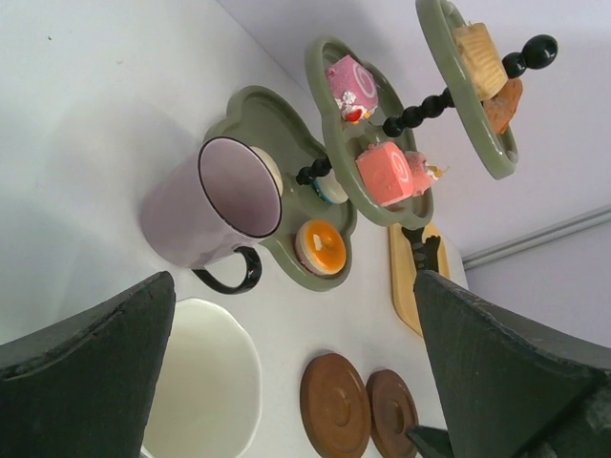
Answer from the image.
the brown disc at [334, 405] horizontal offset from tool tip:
Right by 0.039 m.
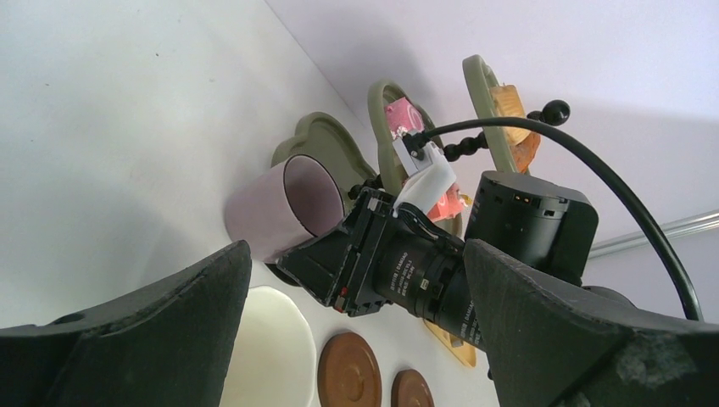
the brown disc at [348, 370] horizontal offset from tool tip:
Left by 0.013 m.
